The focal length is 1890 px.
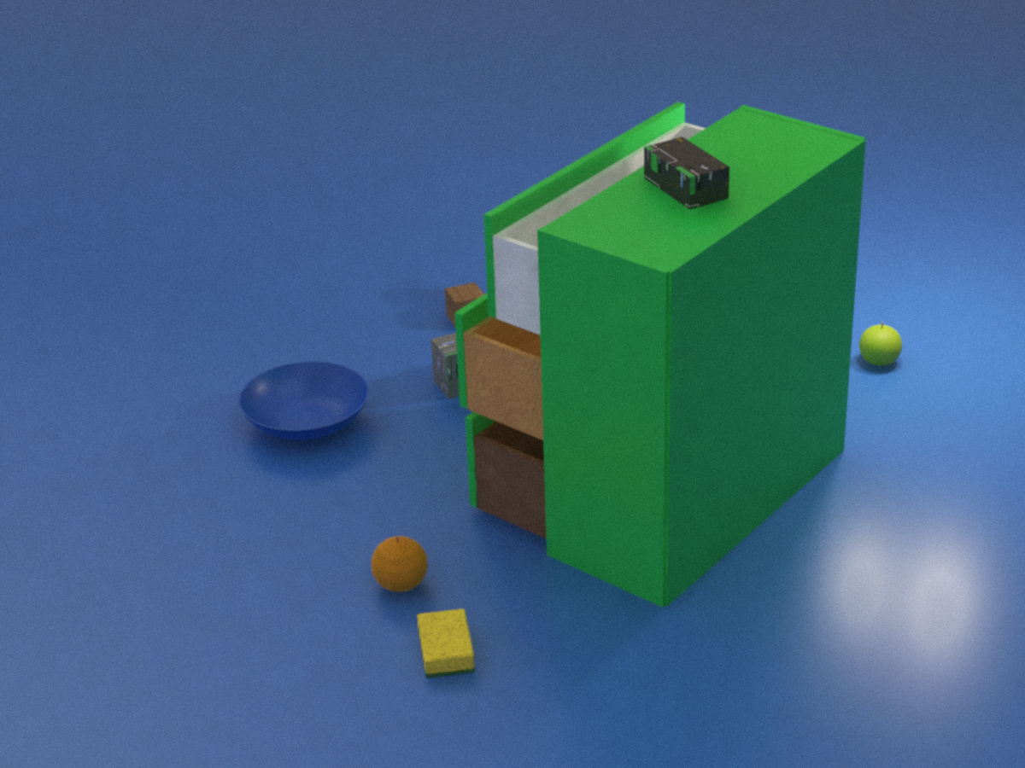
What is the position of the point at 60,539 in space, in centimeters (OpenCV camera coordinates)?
(-62.0, 21.4, 259.0)

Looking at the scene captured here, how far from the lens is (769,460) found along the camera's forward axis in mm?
2525

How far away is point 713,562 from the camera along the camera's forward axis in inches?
97.98

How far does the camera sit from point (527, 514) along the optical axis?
254.0 centimetres

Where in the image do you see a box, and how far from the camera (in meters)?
(686, 172), 2.287 meters

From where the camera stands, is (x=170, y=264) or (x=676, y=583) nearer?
(x=676, y=583)

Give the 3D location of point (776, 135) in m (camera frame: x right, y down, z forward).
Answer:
(0.346, -0.326, 2.476)

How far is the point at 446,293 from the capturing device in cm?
305.3

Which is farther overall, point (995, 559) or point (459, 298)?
point (459, 298)

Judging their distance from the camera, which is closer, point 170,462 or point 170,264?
point 170,462

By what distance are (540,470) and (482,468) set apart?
10.8 centimetres

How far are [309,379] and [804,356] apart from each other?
0.789m

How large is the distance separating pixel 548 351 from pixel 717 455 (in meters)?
0.257

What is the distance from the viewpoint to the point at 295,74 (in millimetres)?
3979

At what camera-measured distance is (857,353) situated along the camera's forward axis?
9.638 ft

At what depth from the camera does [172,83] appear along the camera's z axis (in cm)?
396.2

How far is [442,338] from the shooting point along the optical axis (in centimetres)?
286.8

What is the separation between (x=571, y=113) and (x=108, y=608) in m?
1.674
